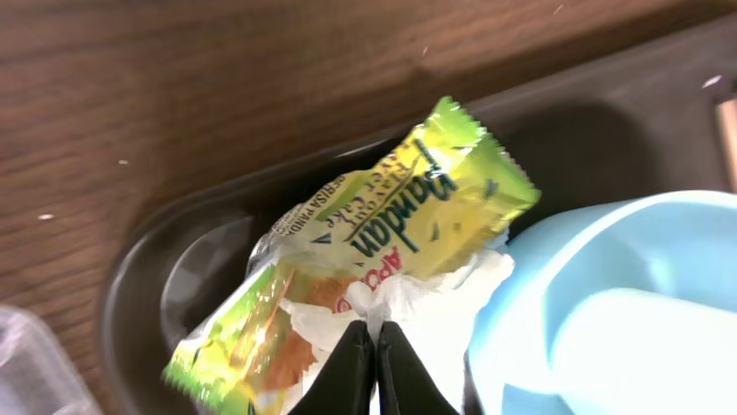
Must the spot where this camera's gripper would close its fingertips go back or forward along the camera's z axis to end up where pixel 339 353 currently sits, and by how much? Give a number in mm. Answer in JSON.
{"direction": "back", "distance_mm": 22}

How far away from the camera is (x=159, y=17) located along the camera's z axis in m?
0.126

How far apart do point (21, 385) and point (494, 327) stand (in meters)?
0.157

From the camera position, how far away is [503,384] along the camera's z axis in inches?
6.15

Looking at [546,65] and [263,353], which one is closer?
[263,353]

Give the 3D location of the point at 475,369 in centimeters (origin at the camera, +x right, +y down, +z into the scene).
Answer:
(3.2, 5.0, 11.7)

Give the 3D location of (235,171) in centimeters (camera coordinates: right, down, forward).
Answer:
(-4.9, -1.4, 13.5)

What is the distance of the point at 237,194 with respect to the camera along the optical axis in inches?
5.24

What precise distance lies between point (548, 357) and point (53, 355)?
0.617ft

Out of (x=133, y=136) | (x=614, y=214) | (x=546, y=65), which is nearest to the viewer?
(x=614, y=214)

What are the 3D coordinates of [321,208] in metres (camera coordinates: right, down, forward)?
(-0.016, 0.000, 0.116)

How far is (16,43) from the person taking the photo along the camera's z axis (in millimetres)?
120

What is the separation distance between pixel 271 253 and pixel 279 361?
0.105 ft

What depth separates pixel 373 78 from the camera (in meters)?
0.139

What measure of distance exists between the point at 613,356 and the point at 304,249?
0.118m

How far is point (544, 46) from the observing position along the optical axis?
0.486 feet

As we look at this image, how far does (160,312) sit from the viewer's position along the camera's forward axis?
0.134m

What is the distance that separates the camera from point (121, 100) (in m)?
0.127

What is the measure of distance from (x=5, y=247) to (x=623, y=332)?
0.721 feet

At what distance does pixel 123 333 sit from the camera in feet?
0.426

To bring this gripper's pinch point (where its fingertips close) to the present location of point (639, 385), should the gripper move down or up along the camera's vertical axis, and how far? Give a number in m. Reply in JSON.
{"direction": "down", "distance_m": 0.026}

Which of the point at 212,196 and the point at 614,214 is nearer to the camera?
the point at 614,214

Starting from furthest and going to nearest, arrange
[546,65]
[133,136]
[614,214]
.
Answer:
1. [546,65]
2. [133,136]
3. [614,214]

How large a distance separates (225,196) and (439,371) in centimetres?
9.2

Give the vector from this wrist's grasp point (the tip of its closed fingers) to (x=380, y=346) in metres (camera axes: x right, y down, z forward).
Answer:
(0.003, -0.003, -0.011)

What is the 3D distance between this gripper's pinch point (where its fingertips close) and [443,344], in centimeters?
2.7
